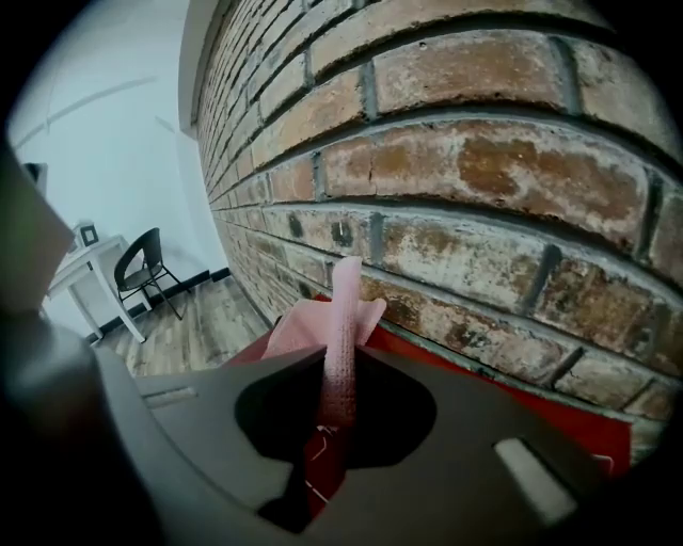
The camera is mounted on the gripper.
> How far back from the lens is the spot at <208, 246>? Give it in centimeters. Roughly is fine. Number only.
126
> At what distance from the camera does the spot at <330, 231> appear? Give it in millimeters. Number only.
166
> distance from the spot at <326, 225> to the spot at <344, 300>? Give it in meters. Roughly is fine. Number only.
0.09
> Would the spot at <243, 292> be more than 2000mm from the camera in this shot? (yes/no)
no
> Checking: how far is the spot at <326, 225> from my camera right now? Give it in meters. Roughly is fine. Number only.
0.17
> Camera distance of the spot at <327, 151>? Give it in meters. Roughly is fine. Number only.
0.13
